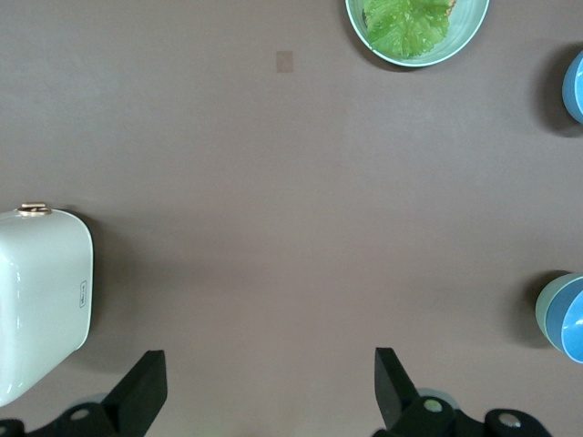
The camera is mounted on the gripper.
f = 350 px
Operator: Which vertical way does the arm shift, in its camera's picture, to aim straight at the white toaster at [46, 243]?
Robot: up
Operator: What's the distance from my viewpoint to the white toaster in millimeters?
Robot: 448mm
Operator: To grab the white toaster, do I steer left or right?
Robot: left
